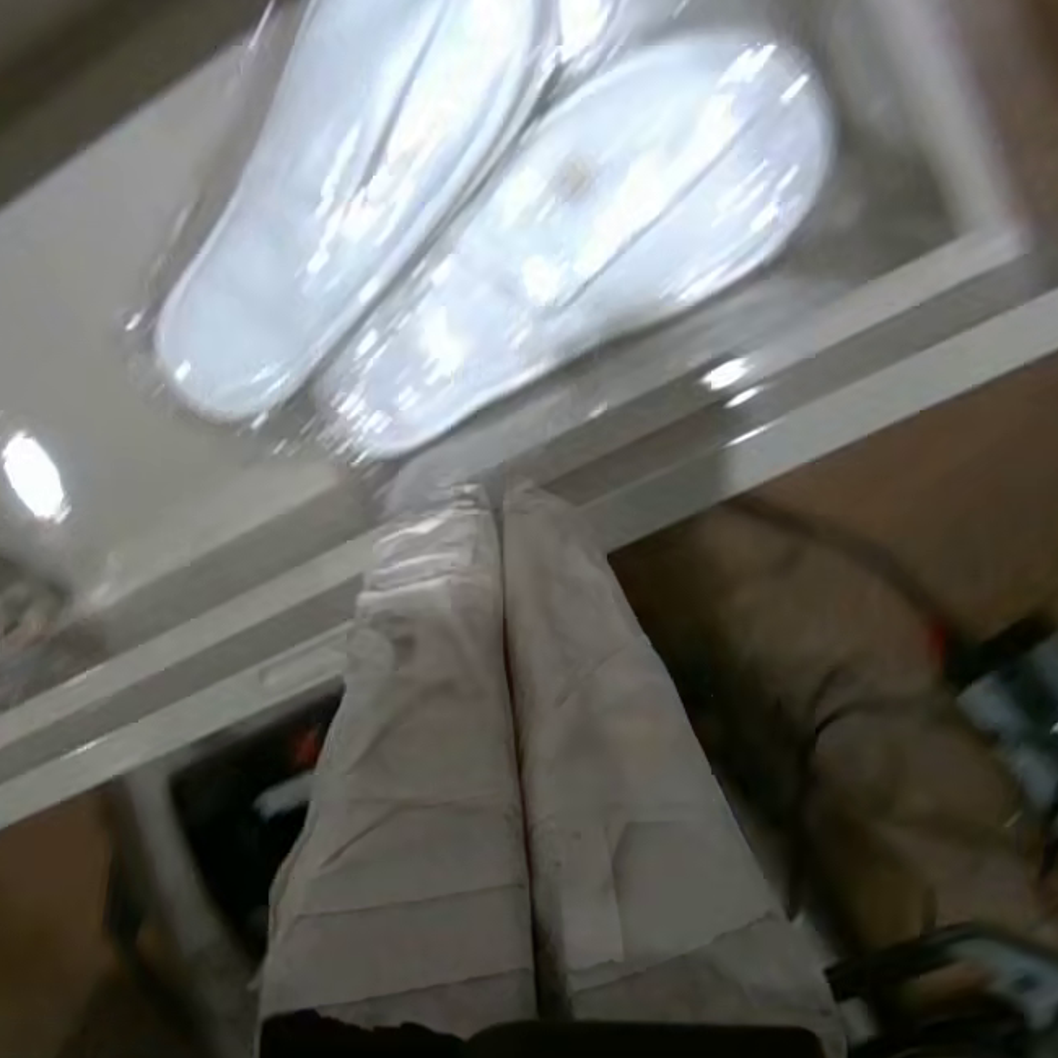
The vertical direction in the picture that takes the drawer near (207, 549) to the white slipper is up.
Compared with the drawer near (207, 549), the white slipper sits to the right in the photo.
